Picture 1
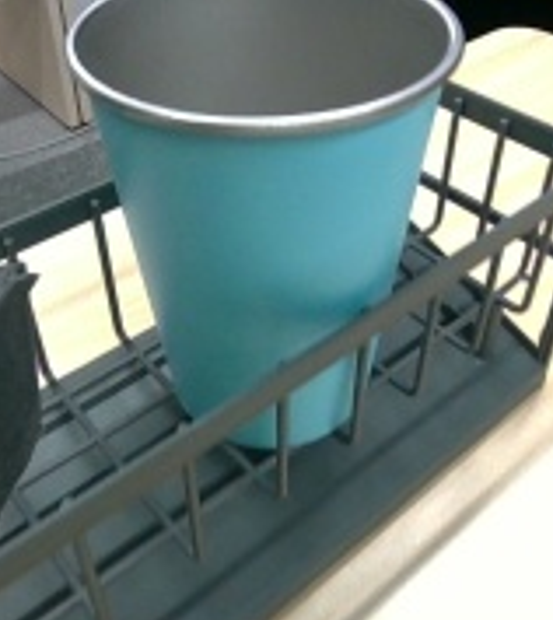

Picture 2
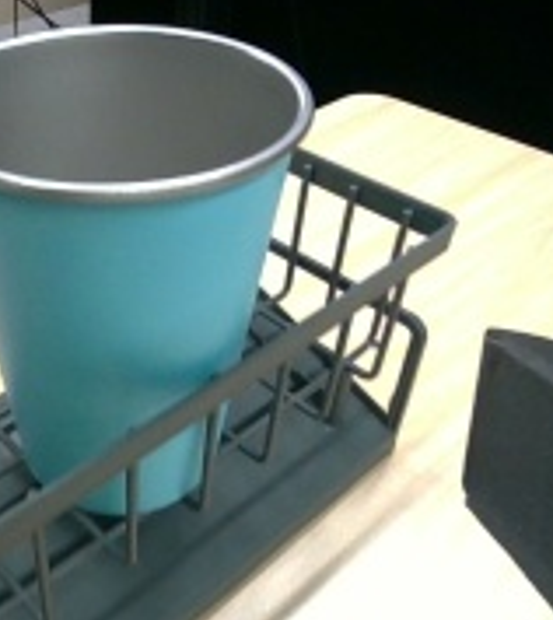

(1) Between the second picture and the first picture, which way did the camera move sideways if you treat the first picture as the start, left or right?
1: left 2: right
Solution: 2: right
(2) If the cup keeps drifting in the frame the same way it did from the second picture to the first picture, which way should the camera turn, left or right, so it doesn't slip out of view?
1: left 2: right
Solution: 2: right
